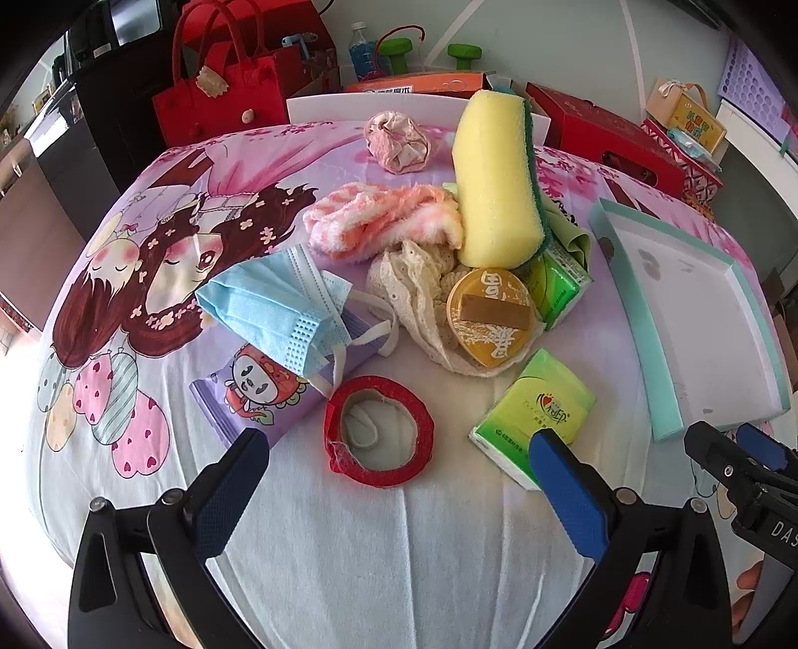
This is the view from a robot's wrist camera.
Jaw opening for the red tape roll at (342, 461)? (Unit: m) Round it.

About 0.05 metres, judging by the image.

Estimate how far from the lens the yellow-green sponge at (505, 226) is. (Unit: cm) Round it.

Its depth is about 12 centimetres.

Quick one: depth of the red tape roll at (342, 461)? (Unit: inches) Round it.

Somewhere near 5 inches.

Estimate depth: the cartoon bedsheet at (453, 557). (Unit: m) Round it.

About 0.12 metres from the camera.

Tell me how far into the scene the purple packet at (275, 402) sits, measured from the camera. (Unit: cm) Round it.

It's 14 centimetres away.

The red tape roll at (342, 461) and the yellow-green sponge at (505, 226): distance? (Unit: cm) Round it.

It comes to 13 centimetres.

